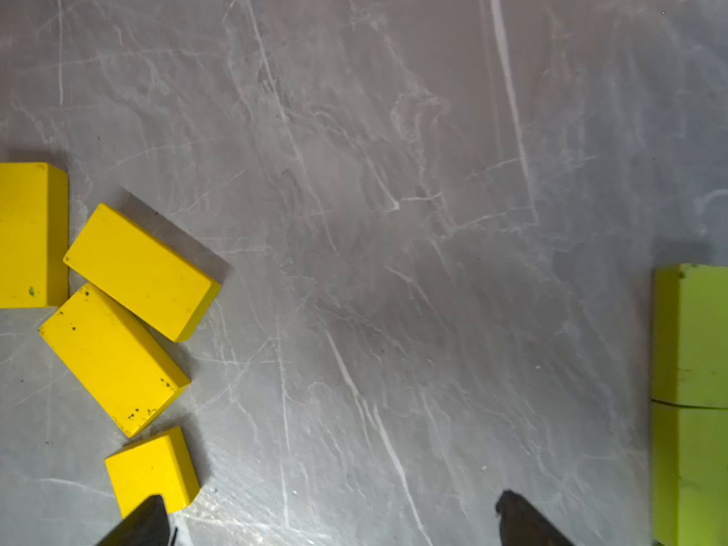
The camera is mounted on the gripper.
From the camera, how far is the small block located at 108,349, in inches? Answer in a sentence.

Along the camera's viewing axis, the small block located at 108,349 is 6.4 in out.

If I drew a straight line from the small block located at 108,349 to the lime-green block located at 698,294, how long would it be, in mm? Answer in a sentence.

Between the small block located at 108,349 and the lime-green block located at 698,294, the distance is 268 mm.

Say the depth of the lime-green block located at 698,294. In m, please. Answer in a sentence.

The lime-green block located at 698,294 appears at a camera distance of 0.171 m.

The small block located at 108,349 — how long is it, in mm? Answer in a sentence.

The span of the small block located at 108,349 along its longest direction is 62 mm.

